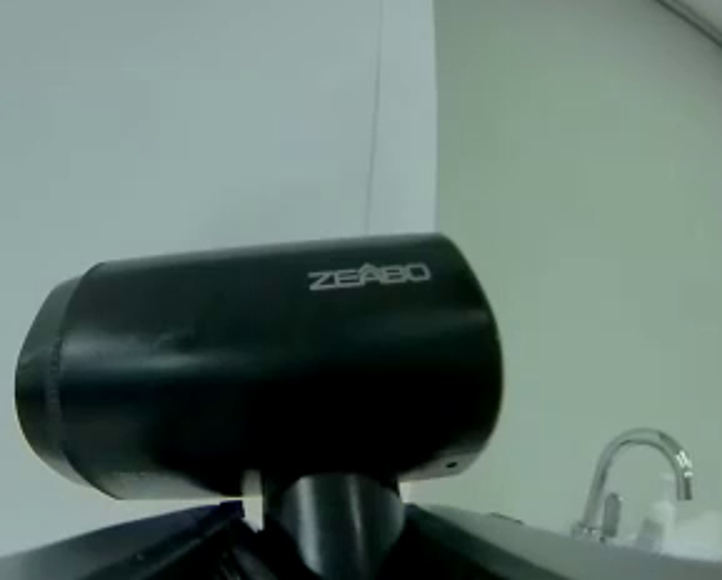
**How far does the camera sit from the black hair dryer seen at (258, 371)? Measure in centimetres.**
9.0

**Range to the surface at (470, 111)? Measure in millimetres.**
789

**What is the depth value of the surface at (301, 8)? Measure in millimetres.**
567

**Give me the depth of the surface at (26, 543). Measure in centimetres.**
34.2

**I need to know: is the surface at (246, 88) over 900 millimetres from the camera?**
No

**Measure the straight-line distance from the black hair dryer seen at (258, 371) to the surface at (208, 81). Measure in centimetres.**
57.8

